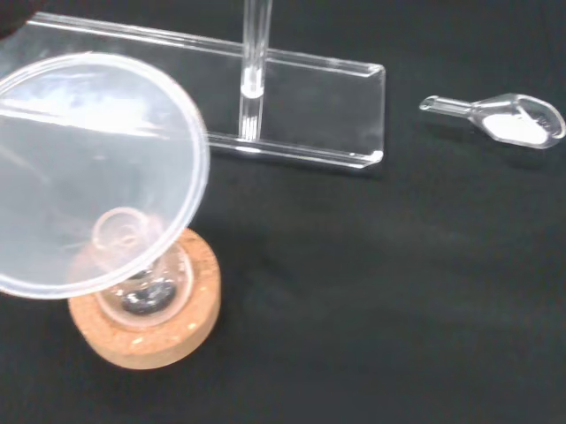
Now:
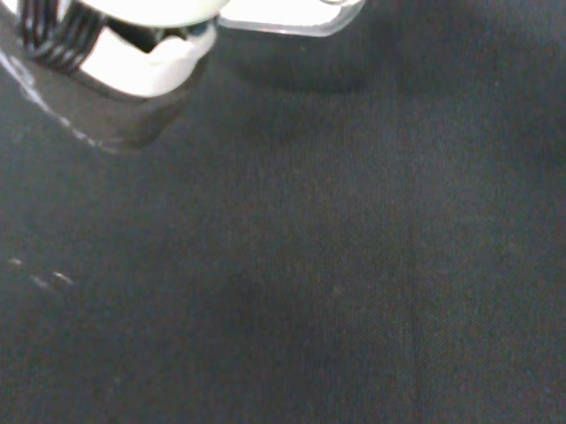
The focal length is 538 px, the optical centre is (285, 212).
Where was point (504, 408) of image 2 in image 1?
out of view
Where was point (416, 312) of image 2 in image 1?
out of view
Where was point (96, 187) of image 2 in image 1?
[456, 196]
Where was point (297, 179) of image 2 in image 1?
[545, 200]
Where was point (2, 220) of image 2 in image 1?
[418, 205]
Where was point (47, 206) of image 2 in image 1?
[436, 201]
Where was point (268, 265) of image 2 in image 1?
[539, 233]
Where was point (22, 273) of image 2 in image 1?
[433, 226]
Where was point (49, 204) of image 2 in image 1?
[437, 200]
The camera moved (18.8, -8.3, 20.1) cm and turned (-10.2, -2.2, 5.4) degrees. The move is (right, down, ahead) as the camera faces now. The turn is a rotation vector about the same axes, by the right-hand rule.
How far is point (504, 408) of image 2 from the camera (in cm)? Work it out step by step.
Match in image 1: out of view, so can't triangulate
Depth by eye: about 14.8 cm
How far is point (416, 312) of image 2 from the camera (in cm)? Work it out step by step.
Match in image 1: out of view, so can't triangulate
Depth by eye: about 15.4 cm
